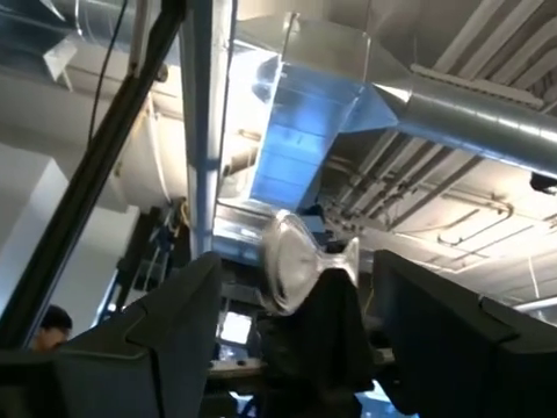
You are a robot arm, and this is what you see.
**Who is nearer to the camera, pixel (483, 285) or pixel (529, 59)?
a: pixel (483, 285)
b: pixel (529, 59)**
b

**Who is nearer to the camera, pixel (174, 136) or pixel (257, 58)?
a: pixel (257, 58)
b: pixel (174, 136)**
a

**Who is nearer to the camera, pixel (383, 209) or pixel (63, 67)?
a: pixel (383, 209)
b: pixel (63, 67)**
b

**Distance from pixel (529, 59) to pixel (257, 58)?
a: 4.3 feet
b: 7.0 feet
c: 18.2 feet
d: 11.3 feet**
a

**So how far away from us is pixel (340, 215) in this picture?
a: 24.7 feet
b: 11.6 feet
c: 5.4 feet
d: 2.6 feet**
b

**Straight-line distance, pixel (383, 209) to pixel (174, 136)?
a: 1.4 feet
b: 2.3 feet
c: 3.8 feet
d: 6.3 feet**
d

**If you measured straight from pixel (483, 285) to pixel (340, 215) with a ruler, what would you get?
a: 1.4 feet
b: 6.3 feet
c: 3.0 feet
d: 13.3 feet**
b

